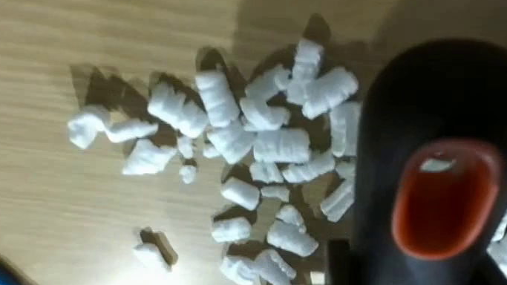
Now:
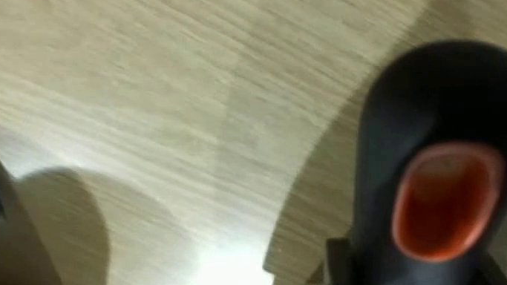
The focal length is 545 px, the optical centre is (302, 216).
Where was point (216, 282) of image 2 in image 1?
out of view
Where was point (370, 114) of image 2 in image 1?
on the gripper
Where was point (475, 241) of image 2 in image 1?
on the gripper
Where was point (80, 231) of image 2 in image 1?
out of view
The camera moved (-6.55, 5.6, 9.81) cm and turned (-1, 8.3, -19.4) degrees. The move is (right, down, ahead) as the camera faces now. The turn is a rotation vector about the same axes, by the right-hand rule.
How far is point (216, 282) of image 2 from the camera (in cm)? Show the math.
In image 1: out of view, so can't triangulate
Depth by eye ~ 30.3 cm
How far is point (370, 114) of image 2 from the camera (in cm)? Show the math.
In image 1: it moves with the camera, so can't triangulate
Depth by eye ~ 10.8 cm
